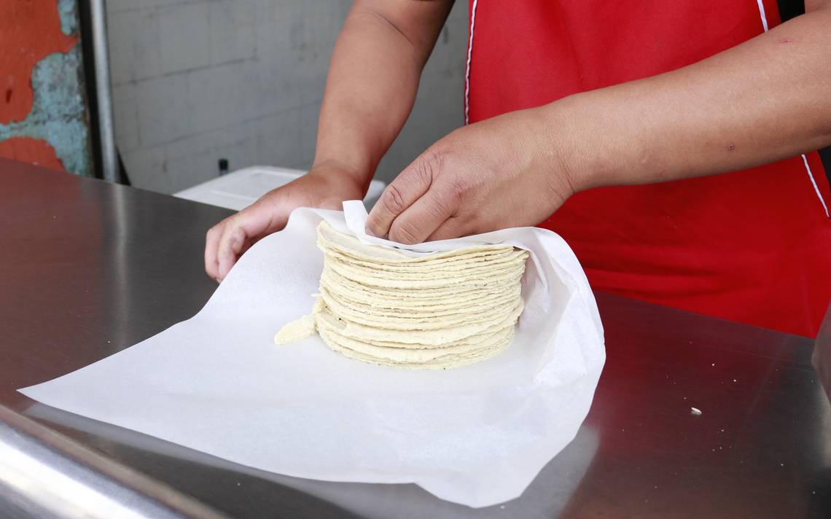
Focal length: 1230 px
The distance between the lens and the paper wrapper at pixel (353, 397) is 0.81 m.
